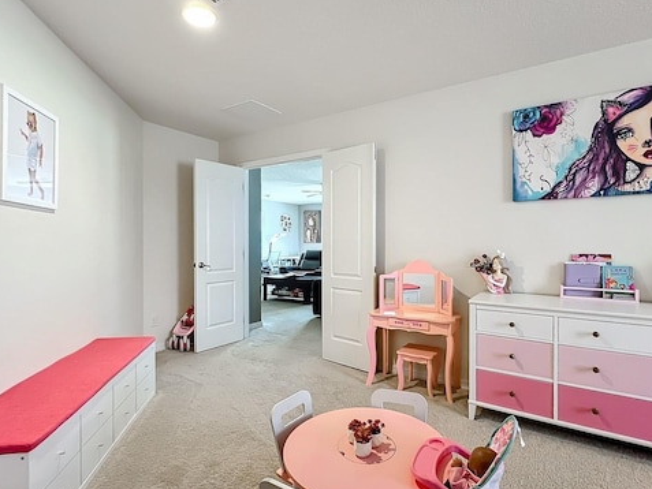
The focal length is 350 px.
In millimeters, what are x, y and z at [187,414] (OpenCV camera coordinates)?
(-1005, 1247, 2638)

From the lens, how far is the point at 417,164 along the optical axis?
3249 millimetres

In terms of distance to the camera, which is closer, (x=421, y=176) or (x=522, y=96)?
(x=522, y=96)

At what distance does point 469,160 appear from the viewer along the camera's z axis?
9.77 ft

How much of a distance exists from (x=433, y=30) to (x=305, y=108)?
5.46 ft

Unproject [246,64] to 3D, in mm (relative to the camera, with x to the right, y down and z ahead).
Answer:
(-600, -1378, 2735)

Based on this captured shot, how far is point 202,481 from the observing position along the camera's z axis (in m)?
1.90

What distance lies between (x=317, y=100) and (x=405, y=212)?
4.51 feet

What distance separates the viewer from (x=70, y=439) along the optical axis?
1.74 m

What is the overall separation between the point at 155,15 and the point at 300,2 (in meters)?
0.88

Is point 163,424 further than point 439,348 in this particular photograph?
No

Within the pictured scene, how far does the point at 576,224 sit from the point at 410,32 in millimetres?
1799

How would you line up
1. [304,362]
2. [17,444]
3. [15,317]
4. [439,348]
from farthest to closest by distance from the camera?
[304,362]
[439,348]
[15,317]
[17,444]

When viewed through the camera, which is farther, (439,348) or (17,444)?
(439,348)

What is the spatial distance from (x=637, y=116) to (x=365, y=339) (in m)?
2.73

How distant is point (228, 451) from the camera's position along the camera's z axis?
2170 millimetres

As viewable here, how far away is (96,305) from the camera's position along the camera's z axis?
9.68ft

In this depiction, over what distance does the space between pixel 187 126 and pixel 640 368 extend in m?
4.62

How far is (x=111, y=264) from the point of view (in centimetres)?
325

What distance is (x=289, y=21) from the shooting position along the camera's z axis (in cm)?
218

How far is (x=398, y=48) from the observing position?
2.47 m

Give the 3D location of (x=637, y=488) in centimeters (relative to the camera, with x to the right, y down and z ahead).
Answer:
(159, 125, 174)

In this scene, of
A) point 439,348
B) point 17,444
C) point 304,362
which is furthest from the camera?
point 304,362
